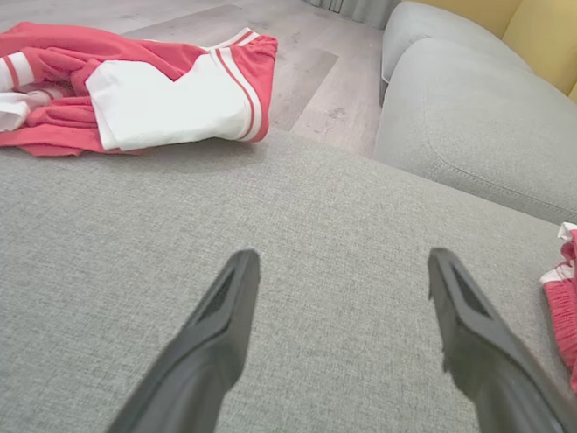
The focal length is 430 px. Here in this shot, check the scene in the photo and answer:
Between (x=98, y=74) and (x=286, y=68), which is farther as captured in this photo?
(x=286, y=68)

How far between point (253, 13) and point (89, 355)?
105.91 inches

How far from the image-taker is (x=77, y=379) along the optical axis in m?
0.177

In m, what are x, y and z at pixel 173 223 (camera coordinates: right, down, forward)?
(-0.066, 0.004, 0.261)

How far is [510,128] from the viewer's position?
0.698 meters

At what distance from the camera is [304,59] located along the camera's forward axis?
2056 mm

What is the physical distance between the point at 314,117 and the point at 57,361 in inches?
54.51

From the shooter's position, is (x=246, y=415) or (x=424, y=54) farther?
(x=424, y=54)

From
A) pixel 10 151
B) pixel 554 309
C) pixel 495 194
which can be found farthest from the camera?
pixel 495 194

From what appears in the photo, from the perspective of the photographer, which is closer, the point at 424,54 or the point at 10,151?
the point at 10,151

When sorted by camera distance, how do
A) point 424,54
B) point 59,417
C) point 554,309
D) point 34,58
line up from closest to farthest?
point 59,417 → point 554,309 → point 34,58 → point 424,54

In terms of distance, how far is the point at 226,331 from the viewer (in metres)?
0.082

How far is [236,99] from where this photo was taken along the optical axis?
1.088ft

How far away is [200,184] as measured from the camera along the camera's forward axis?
0.302 m

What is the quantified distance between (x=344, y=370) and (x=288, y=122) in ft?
4.125

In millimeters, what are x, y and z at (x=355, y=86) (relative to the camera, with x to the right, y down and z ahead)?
(305, -588, 1922)

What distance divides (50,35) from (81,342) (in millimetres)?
265

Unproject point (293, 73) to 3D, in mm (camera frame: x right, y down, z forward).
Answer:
(25, -602, 1831)

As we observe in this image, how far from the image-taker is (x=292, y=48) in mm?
2151

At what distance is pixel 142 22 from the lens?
6.041 ft

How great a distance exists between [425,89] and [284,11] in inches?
90.24

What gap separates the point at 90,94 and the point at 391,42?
73.60 inches

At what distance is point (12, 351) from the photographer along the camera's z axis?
18.2 cm
